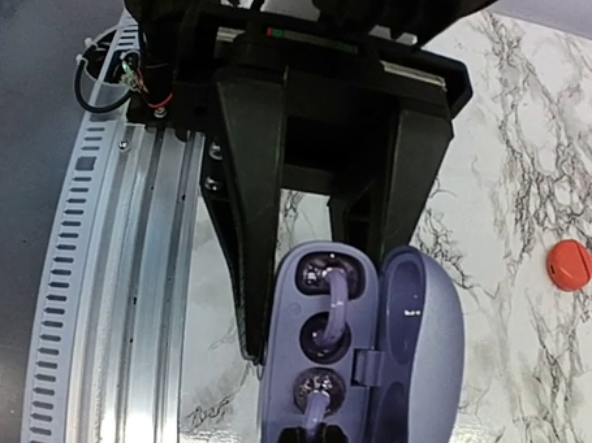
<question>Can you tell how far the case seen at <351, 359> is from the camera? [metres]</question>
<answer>0.108 metres</answer>
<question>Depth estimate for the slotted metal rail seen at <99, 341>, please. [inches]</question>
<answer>12.4 inches</answer>
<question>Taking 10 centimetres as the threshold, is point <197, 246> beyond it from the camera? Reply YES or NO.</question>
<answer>YES</answer>
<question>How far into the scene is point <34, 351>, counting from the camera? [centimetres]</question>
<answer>30.4 centimetres</answer>
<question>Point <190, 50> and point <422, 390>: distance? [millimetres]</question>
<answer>117 millimetres</answer>
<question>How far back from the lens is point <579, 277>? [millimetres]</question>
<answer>354 millimetres</answer>
